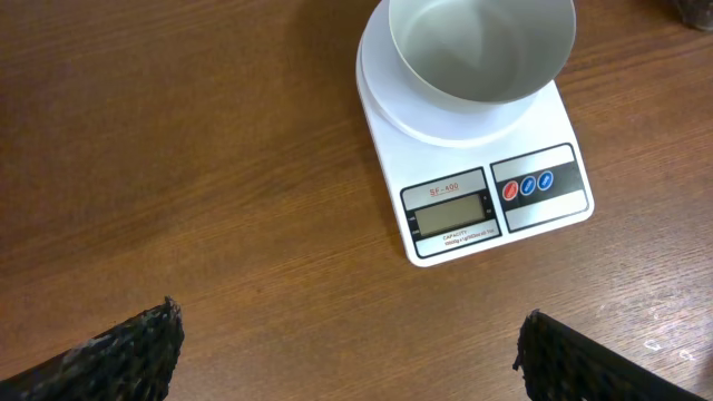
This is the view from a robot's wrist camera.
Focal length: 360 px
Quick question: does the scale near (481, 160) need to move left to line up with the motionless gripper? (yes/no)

Yes

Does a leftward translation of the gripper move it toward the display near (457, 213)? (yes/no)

No

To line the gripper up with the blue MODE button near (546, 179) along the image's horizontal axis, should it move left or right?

Right

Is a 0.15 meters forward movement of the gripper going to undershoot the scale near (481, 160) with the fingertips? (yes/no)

Yes

